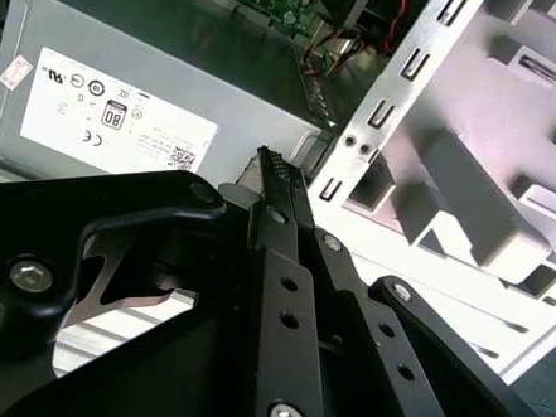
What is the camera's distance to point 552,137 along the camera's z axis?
386mm

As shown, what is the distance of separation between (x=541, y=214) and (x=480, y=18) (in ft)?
0.566

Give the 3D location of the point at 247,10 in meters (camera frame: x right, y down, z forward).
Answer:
(-0.020, -0.130, 0.327)

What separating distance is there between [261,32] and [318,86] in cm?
7.7

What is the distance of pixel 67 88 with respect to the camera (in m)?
0.201

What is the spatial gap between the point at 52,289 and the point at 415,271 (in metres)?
0.419

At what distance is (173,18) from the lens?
24.5cm

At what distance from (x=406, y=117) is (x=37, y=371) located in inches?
13.51

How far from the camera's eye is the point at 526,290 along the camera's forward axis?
424 millimetres

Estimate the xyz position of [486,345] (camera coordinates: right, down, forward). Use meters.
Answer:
(0.205, 0.136, 0.510)

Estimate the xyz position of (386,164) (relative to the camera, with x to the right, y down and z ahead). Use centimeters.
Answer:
(8.1, -3.3, 38.6)

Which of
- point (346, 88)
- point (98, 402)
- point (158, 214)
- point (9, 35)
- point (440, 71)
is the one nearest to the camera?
point (98, 402)

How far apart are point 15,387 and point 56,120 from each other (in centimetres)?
16.5

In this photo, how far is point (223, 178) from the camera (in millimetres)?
225

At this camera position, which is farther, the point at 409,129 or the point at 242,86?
the point at 409,129

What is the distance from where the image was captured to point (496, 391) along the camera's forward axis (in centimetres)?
9.9

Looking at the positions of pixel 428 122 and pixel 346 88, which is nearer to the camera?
pixel 346 88

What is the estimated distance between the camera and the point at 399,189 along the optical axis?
408 millimetres

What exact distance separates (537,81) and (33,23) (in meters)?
0.307

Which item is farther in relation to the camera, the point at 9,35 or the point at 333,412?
the point at 9,35

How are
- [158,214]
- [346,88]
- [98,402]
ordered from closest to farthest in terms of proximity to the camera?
[98,402] < [158,214] < [346,88]

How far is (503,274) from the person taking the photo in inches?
10.84

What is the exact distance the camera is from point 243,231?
0.400ft
